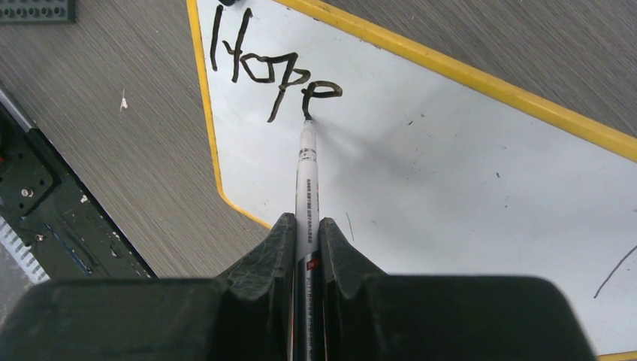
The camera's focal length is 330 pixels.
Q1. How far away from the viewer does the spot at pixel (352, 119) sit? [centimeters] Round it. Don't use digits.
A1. Sixteen centimetres

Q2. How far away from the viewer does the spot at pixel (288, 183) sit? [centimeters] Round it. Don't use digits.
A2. Twenty-four centimetres

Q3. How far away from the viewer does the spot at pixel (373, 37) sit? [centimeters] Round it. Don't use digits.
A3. Thirteen centimetres

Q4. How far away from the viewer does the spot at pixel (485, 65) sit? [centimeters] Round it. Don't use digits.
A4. Twenty-eight centimetres

